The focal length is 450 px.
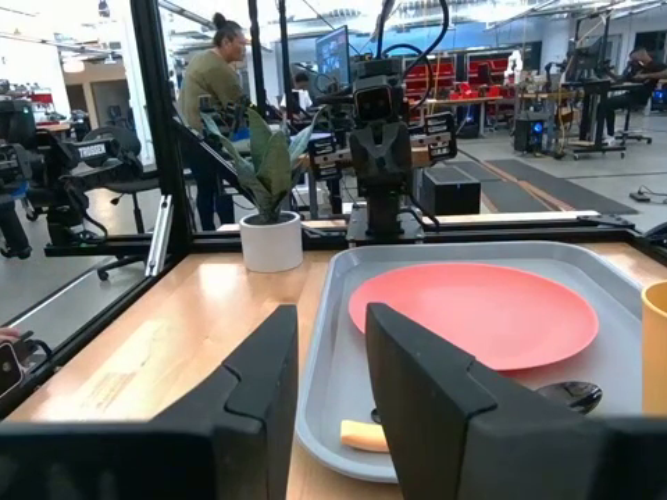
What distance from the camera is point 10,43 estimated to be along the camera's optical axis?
164.81 inches

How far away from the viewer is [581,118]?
5.199 meters

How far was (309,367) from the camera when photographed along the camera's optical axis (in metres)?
0.414

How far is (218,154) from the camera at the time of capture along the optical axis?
71.1 centimetres

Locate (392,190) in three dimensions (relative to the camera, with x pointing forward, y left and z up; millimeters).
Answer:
(746, -94, 96)

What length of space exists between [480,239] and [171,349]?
501mm

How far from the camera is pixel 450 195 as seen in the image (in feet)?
7.590

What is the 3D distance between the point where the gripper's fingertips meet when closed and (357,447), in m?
0.269

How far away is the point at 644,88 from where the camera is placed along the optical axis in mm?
5033

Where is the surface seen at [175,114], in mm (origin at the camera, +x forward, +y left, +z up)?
(723, 261, 224)

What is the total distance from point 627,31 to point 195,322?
19.511 ft

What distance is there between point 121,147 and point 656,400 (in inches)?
38.88

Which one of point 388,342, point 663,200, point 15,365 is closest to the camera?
point 388,342

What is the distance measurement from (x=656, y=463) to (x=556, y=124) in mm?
5809

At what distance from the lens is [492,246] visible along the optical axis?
684 mm

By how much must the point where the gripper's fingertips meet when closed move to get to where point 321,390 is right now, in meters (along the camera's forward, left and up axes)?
(0.295, 0.013, -0.108)

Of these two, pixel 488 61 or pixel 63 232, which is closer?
pixel 63 232

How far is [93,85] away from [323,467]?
408.6 centimetres

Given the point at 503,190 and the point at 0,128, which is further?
the point at 503,190

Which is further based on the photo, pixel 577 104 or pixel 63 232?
pixel 577 104

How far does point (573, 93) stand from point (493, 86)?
855 millimetres

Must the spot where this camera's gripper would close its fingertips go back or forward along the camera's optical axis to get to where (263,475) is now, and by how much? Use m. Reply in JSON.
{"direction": "back", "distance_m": 0.057}

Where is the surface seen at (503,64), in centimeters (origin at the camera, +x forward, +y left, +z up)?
(503.6, -183.4, 201.5)

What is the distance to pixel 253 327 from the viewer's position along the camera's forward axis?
0.528 m

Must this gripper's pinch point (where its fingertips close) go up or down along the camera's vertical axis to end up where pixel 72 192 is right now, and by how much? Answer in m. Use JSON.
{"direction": "up", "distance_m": 0.126}

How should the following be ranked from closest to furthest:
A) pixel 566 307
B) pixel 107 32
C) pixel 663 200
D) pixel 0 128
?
pixel 566 307 → pixel 0 128 → pixel 663 200 → pixel 107 32

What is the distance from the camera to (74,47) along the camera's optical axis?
4.359 meters
